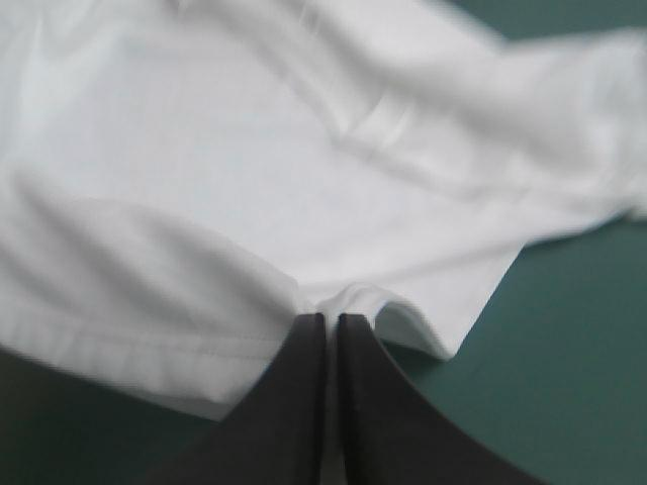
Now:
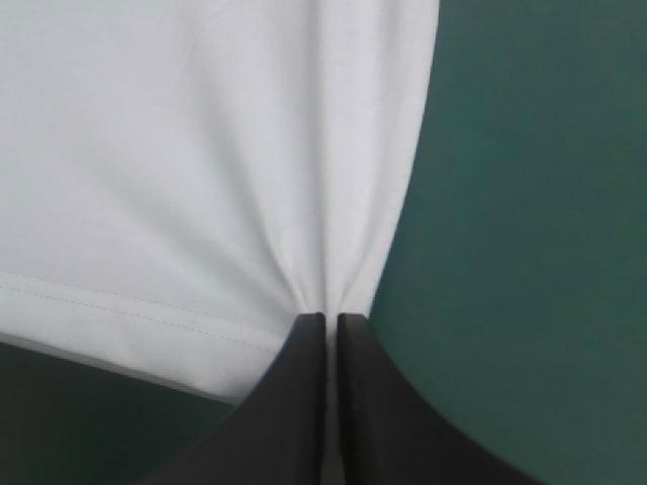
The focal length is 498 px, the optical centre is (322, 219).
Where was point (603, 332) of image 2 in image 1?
out of view
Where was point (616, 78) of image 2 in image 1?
out of view
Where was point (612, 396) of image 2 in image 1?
out of view
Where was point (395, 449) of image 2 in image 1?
on the gripper
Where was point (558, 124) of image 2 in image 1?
out of view
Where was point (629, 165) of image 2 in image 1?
out of view
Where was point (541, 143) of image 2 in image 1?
out of view
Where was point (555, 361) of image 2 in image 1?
out of view
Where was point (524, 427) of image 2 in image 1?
out of view
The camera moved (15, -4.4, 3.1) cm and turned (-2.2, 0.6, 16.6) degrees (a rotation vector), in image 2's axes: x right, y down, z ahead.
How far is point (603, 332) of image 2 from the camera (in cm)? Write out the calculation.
In image 1: out of view, so can't triangulate
Depth ~ 25.0 cm
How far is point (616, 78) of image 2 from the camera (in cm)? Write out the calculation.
In image 1: out of view, so can't triangulate
Depth ~ 31.2 cm
